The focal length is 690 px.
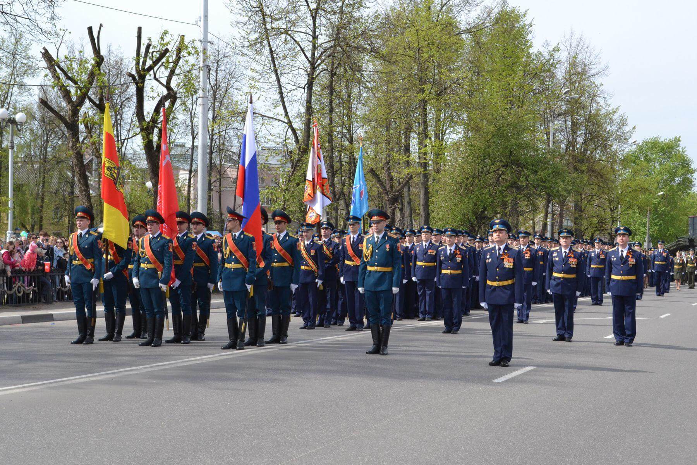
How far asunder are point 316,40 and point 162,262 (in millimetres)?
16029

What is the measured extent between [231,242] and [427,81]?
2119 cm

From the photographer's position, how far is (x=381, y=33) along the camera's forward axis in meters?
26.7

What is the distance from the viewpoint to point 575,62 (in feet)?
141

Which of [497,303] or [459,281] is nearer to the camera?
[497,303]

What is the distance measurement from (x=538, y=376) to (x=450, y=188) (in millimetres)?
21609

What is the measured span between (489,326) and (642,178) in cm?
4122

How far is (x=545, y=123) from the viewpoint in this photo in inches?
1578

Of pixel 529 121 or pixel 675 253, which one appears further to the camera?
pixel 675 253

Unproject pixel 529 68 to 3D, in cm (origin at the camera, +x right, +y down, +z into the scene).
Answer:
(976, -882, 3725)

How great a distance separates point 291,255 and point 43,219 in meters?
43.7

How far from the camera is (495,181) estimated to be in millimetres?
29531

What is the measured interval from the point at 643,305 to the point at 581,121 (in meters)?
22.7

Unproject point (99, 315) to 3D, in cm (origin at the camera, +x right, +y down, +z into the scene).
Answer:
(-569, 190, 1580)

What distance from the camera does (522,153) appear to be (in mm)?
29109

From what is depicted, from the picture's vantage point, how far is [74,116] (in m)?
20.6

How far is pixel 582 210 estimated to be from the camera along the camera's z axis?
43219 millimetres

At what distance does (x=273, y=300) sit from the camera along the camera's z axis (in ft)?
36.8

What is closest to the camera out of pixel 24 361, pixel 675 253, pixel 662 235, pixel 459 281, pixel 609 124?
pixel 24 361

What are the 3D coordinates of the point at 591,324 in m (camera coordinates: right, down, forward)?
(5.42, 2.06, 15.38)

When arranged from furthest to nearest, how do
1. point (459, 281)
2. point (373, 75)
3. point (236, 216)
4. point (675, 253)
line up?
point (675, 253), point (373, 75), point (459, 281), point (236, 216)

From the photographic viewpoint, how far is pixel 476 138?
2945cm

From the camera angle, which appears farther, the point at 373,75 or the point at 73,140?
the point at 373,75
